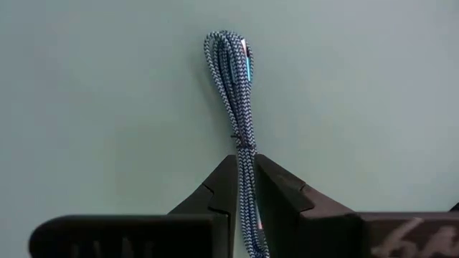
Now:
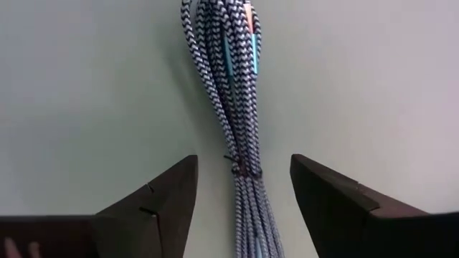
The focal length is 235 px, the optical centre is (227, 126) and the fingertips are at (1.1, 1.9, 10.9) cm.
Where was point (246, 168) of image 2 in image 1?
[244, 142]
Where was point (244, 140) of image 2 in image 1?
[242, 122]
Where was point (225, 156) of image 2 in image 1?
[231, 136]
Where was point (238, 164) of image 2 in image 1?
[240, 139]
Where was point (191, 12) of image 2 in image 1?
[210, 46]
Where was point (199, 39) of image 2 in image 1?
[214, 61]
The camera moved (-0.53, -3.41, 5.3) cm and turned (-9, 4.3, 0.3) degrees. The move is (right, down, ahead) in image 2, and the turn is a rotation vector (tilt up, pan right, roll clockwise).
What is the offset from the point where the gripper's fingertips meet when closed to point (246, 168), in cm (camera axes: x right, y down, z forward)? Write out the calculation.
In image 1: (244, 142)
Lens distortion: small
Without the rotation = (244, 142) rotated by (9, -4.3, -0.3) degrees = (226, 105)
Disparity in y = 105 - 168 = -63 px
Pixels from centre = 105 - 126 = -21 px
Depth = (focal length · move down - pixels from centre · move ahead) / disparity = (235 · (-3.41) - (-21) · 5.3) / (-63) = (-801.35 - (-111.3)) / (-63) = -690.05 / (-63) = 11.0 cm
Right of the camera = (x - centre x) · depth / focal length = (246 - 227) · 11.0 / 235 = 0.9 cm
Down from the camera = (y - centre y) · depth / focal length = (168 - 126) · 11.0 / 235 = 2.0 cm
From the fingertips = (right, down, depth) - fingertips = (0.9, 2.0, 11.0) - (1.1, 1.9, 10.9) = (-0.2, 0.1, 0.1) cm
Is that point where the fingertips would close? yes
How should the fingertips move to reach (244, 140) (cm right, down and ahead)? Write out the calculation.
In image 1: (242, 122)
Lens distortion: small
Without the rotation = (242, 122) rotated by (9, -4.3, -0.3) degrees = (224, 85)
Disparity in y = 85 - 140 = -55 px
Pixels from centre = 85 - 126 = -41 px
Depth = (focal length · move down - pixels from centre · move ahead) / disparity = (235 · (-3.41) - (-41) · 5.3) / (-55) = (-801.35 - (-217.3)) / (-55) = -584.05 / (-55) = 10.6 cm
Right of the camera = (x - centre x) · depth / focal length = (244 - 227) · 10.6 / 235 = 0.8 cm
Down from the camera = (y - centre y) · depth / focal length = (140 - 126) · 10.6 / 235 = 0.6 cm
From the fingertips = (right, down, depth) - fingertips = (0.8, 0.6, 10.6) - (1.1, 1.9, 10.9) = (-0.3, -1.3, -0.3) cm
Is that point where the fingertips would close? maybe
